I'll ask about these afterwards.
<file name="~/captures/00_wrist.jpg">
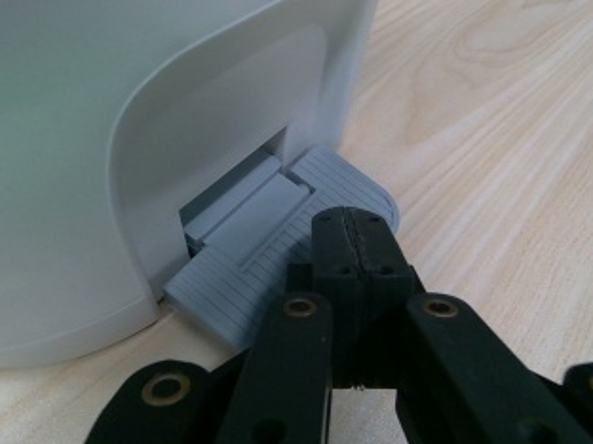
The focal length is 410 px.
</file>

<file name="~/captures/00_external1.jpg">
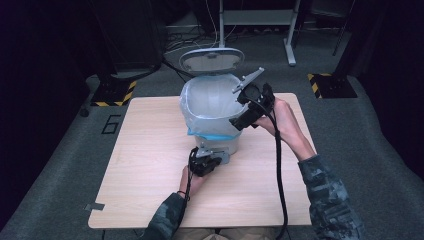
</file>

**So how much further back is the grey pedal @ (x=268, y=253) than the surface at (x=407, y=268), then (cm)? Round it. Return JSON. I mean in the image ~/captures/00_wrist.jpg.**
{"result_cm": 4}

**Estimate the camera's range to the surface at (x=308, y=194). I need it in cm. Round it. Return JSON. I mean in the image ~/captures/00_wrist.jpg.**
{"result_cm": 13}

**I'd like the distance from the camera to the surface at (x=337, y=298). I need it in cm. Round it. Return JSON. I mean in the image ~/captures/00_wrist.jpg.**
{"result_cm": 8}

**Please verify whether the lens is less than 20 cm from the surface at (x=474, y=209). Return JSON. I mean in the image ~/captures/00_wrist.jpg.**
{"result": true}

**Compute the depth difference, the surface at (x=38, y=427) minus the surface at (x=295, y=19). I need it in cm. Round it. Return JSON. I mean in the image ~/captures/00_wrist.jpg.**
{"result_cm": 2}

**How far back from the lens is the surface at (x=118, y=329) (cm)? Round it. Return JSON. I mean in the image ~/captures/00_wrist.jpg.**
{"result_cm": 10}

